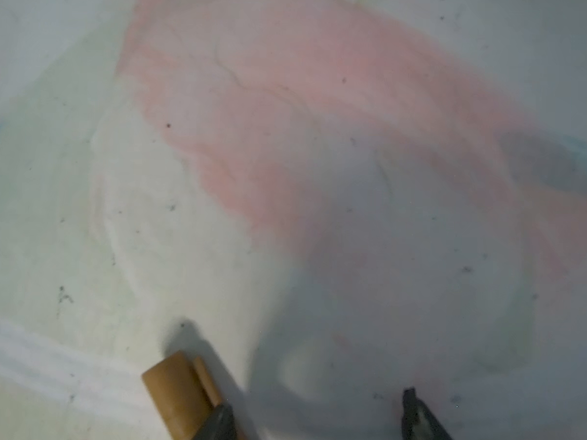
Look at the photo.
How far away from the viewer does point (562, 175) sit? 0.090 m
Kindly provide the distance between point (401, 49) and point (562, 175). 0.058 m
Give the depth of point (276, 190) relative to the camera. 0.107 m
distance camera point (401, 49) 0.102 m
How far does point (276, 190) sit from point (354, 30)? 0.054 m
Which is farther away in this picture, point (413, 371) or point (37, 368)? point (37, 368)
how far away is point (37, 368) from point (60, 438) 0.024 m
